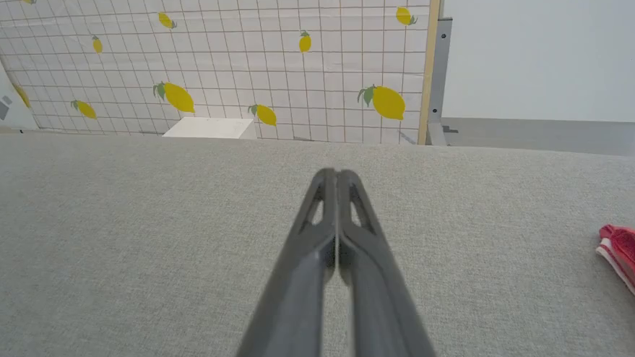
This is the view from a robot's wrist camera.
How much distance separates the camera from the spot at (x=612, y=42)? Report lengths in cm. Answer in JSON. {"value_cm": 85.7}
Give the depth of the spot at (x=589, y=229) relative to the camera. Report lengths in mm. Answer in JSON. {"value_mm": 288}
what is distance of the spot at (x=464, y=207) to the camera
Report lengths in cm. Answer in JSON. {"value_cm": 31.8}
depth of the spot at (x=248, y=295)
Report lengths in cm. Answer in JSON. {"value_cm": 25.6}
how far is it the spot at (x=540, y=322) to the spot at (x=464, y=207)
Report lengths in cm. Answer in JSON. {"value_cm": 11.2}
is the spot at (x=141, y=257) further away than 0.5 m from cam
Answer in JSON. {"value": false}
